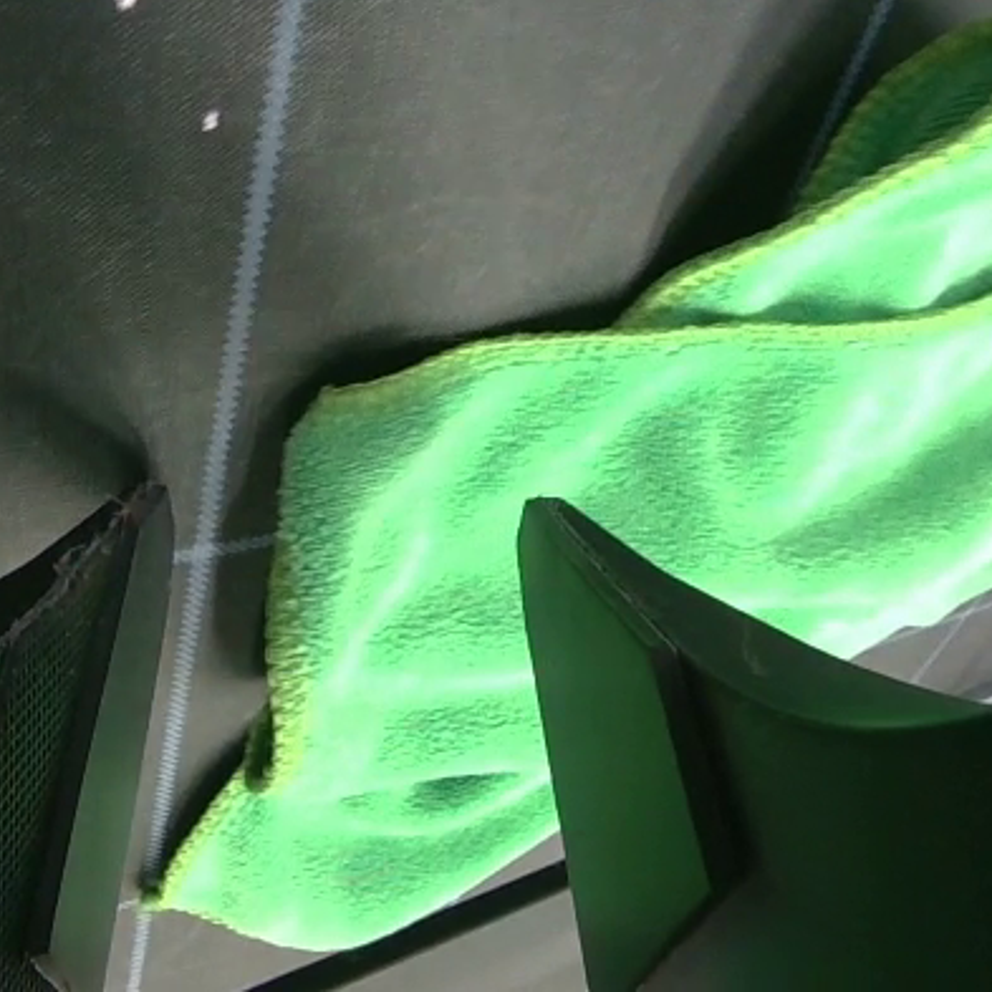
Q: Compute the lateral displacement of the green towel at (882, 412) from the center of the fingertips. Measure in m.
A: Relative to the jaws, the side-to-side position of the green towel at (882, 412) is 0.102 metres to the right.
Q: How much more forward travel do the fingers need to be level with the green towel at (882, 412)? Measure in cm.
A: Along the tool axis, the green towel at (882, 412) sits beyond the tool tip by 3.4 centimetres.
